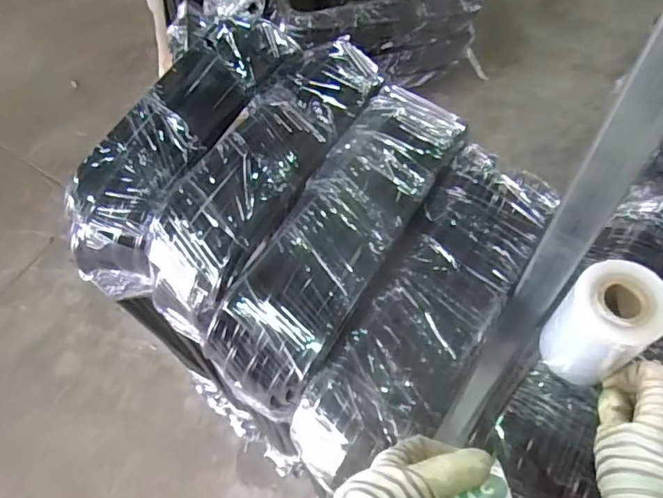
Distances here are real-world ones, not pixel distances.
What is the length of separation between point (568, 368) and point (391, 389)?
13.9 centimetres

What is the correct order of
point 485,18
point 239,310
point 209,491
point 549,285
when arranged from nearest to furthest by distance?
point 549,285
point 239,310
point 209,491
point 485,18

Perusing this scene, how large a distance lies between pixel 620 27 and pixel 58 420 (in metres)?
2.09

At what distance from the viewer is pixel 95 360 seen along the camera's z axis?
1374mm

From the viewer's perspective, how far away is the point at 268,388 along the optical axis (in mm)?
481

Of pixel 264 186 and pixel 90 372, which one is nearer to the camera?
pixel 264 186

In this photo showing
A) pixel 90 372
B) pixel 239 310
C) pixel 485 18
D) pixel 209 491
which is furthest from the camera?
pixel 485 18

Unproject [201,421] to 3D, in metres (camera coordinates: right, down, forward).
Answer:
(-0.304, 0.403, 1.282)

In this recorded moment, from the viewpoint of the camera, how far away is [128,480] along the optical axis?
1.24 m

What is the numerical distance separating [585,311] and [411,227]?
171 mm

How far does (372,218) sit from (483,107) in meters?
1.37

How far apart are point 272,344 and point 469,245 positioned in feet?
0.63

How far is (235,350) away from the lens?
1.620ft

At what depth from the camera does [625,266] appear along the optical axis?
370 millimetres

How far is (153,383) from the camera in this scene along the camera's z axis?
4.342 feet

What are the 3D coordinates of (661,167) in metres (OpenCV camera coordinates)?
(0.854, -0.210, 1.421)

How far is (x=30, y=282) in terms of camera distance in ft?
4.93

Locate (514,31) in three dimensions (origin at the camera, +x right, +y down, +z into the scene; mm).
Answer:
(673, -801, 2020)

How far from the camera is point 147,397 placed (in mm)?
1302

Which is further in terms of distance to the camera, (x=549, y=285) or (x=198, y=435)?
(x=198, y=435)

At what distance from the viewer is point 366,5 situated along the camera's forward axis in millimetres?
1398

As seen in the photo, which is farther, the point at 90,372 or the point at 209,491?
the point at 90,372

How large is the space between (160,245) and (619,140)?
56.32 inches
